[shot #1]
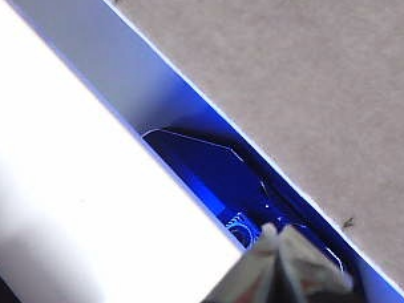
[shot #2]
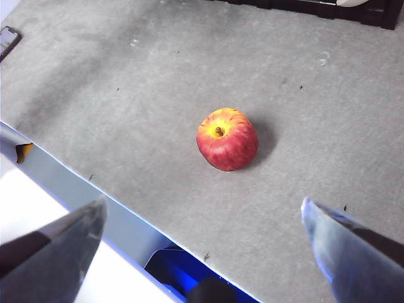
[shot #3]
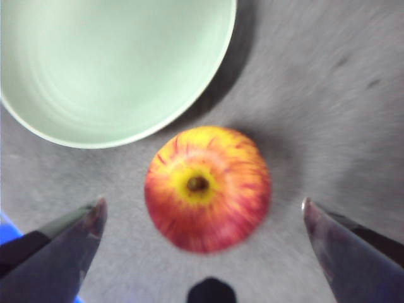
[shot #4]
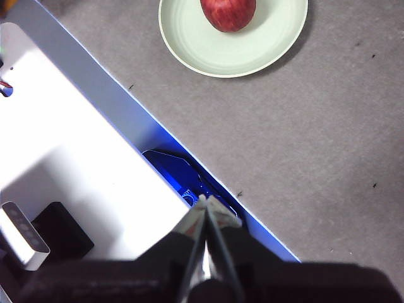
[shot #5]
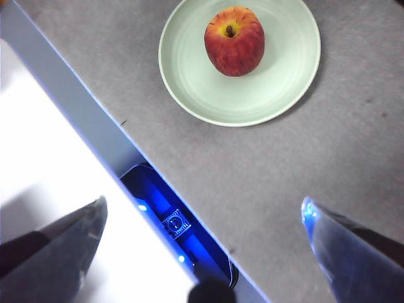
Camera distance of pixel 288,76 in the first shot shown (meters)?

0.386

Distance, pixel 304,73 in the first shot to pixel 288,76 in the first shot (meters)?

0.011

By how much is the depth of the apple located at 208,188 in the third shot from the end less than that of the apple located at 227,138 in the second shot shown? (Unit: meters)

0.171

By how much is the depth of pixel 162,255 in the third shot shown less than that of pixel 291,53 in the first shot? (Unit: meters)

0.180

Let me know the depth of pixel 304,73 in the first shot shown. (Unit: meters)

0.384

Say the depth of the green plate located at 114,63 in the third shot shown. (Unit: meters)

0.232

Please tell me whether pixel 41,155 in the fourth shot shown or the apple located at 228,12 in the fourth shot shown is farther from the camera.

pixel 41,155 in the fourth shot shown

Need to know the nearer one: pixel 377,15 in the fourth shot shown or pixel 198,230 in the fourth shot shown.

pixel 198,230 in the fourth shot shown

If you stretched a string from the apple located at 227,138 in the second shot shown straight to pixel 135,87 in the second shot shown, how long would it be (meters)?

0.241

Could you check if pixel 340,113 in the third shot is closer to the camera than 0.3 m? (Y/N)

Y.

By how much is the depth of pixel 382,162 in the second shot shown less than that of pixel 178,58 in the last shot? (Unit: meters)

0.079

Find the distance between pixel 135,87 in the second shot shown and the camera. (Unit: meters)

0.484

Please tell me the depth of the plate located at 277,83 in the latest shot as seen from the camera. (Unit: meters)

0.366

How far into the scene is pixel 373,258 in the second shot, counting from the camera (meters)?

0.088

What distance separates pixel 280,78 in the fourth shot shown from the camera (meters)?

0.387

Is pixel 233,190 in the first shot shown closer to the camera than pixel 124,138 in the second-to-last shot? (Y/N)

N.

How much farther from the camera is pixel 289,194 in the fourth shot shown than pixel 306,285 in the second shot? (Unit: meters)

0.071

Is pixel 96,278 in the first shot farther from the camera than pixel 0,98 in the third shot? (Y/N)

Y.

